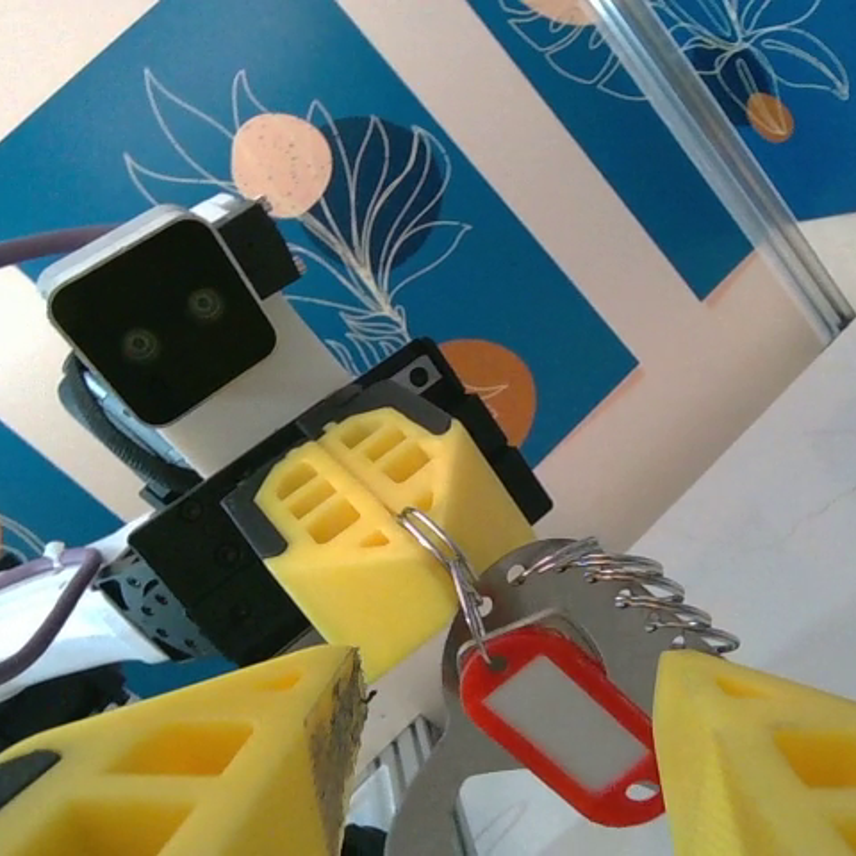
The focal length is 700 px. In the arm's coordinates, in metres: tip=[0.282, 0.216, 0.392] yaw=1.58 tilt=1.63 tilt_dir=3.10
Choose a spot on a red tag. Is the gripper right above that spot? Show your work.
Red tag: pixel (544, 699)
Where the gripper would land: below the picture
Error right in the picture ≈ -0.010 m
Error up in the picture ≈ 0.020 m
Picture right, in the arm's axes = (cos(yaw), sin(yaw)) = (cos(1.58), sin(1.58)) = (-0.009, 1.000)
Picture up, in the arm's axes = (-sin(yaw), cos(yaw)) = (-1.000, -0.009)
Move = error right × picture right + error up × picture up = -0.010 × (-0.009, 1.000) + 0.020 × (-1.000, -0.009) = (-0.020, -0.010) m
Goal = tip + move = (0.282, 0.216) + (-0.020, -0.010) = (0.262, 0.206) m
Distance to move = √((-0.020)² + (-0.010)²) = 0.022 m
Lined up (within 0.02 m)? 0.022 ≥ 0.02, so no
